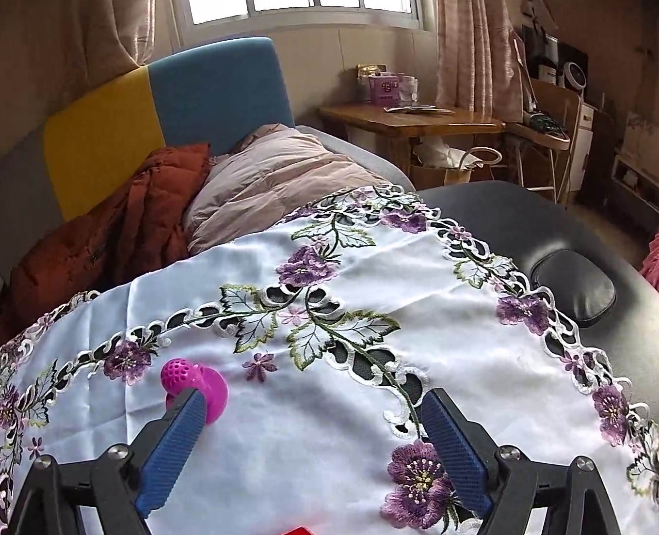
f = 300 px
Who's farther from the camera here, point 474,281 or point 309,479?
point 474,281
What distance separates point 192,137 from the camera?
roughly 71.0 cm
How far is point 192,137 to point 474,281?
roughly 77.5 cm
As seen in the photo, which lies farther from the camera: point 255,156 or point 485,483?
point 255,156
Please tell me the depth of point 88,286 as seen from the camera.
roughly 44.7 cm
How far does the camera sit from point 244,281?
roughly 30.7 cm
